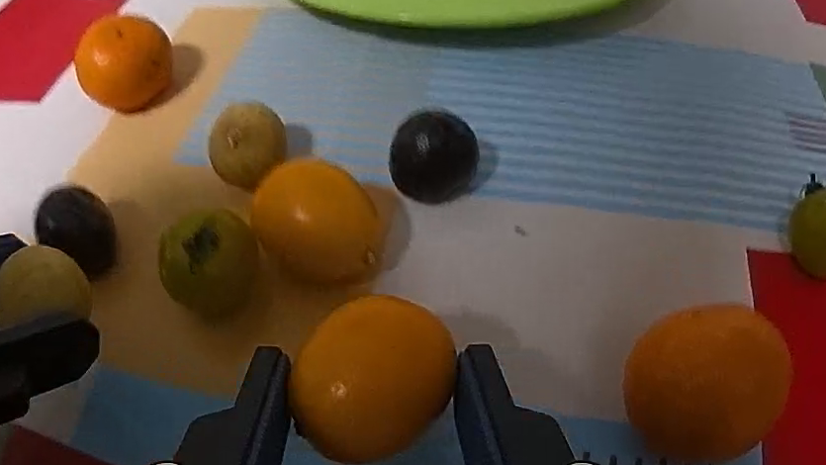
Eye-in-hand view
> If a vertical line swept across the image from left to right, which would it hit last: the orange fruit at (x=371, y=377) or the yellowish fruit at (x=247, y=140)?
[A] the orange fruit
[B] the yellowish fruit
A
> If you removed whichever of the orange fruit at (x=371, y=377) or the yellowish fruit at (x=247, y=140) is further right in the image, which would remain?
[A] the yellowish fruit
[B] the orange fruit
A
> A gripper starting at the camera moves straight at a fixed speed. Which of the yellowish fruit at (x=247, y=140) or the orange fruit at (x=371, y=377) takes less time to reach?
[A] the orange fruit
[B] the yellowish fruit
A
